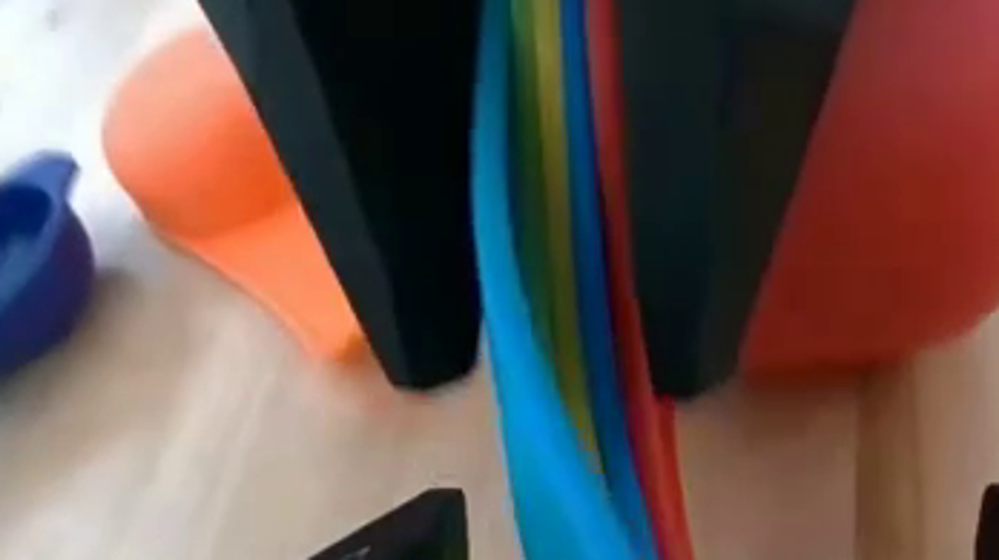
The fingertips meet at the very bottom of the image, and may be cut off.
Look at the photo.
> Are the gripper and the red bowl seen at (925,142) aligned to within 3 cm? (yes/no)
no
